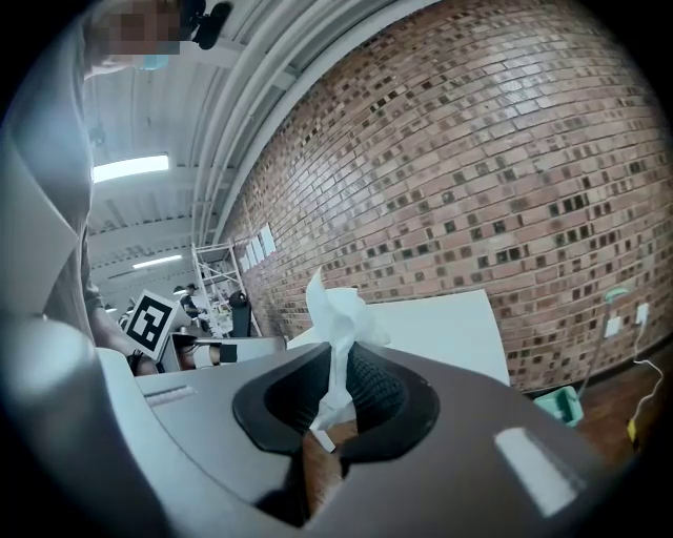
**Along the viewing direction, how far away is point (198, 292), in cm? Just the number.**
235.1

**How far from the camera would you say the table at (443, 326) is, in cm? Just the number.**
44.0

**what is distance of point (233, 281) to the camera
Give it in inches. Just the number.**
97.4

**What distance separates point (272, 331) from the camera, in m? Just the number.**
2.013

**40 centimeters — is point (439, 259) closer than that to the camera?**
No.

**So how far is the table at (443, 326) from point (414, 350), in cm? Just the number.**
14.0

